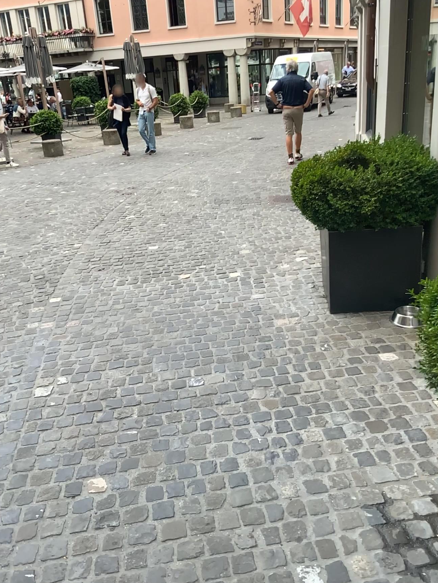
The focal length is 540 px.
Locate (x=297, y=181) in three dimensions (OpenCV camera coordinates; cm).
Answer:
(52, -73, 355)

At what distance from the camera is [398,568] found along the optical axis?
1.78 meters

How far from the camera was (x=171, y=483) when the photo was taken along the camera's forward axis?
7.50 ft

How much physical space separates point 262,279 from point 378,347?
1440 millimetres

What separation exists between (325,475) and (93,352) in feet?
6.04

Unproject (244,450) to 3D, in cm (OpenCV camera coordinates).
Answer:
(12, 72, 245)

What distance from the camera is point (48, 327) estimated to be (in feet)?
13.2

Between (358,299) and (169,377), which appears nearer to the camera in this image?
(169,377)

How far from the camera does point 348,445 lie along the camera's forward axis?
94.7 inches

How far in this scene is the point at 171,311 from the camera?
4018mm

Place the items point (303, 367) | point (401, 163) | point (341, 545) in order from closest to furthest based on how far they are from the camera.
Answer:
point (341, 545), point (303, 367), point (401, 163)

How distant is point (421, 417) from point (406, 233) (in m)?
1.40

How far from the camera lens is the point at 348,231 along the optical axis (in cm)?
351

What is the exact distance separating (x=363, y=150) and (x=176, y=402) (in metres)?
2.05

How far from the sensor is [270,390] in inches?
114

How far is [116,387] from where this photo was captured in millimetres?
3078

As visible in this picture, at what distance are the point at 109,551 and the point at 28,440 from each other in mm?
919

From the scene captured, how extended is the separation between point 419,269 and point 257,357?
127cm

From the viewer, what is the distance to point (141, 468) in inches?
94.5

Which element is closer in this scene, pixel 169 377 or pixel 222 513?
pixel 222 513

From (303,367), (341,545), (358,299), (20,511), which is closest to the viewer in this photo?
(341,545)

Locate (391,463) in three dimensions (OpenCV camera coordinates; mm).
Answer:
(723, 720, 2263)
